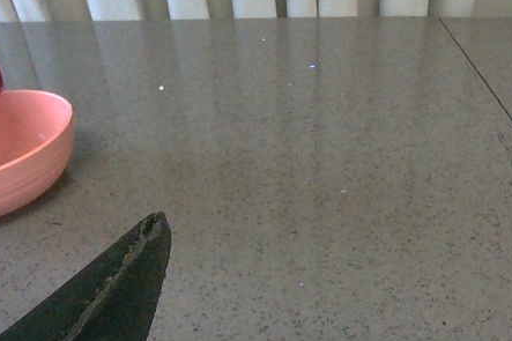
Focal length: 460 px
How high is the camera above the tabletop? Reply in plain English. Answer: The camera is at 228 mm.
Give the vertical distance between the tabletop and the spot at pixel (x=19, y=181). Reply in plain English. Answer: It's 42 mm up.
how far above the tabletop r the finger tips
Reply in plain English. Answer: I'd estimate 158 mm.
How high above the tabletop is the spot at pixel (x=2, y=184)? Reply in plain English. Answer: It's 47 mm up.
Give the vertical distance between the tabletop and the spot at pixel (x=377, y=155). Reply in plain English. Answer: It's 0 mm up.
